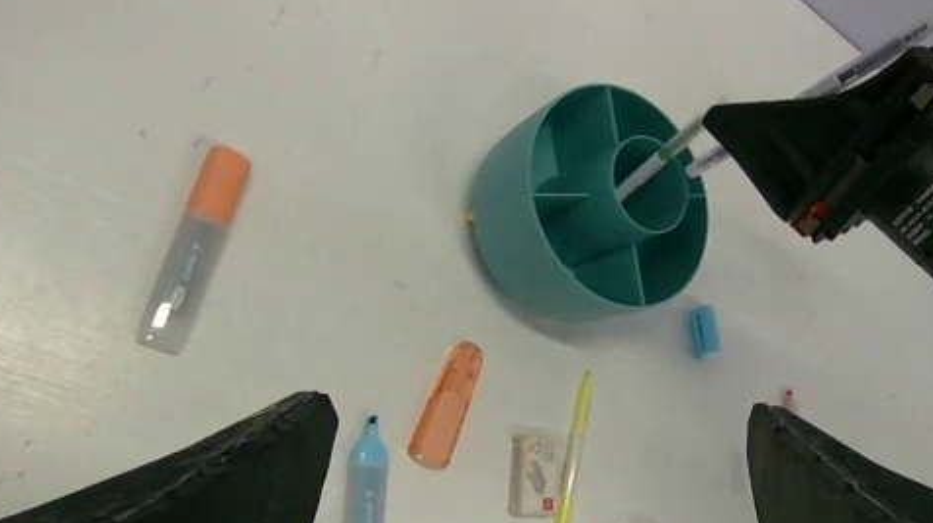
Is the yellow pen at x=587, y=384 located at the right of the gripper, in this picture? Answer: Yes.
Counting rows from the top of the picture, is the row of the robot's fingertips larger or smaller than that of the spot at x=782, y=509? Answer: Smaller.
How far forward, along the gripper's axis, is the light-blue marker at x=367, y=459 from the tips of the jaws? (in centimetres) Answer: Around 15.1 cm.
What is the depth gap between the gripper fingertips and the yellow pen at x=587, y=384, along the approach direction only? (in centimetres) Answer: Around 25.2 cm.
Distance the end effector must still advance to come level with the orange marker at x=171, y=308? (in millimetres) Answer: Around 189 mm.
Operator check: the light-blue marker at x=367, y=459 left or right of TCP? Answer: Left.
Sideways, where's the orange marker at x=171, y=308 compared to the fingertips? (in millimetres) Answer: Left by 209 mm.
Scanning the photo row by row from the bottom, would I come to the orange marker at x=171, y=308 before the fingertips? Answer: No.
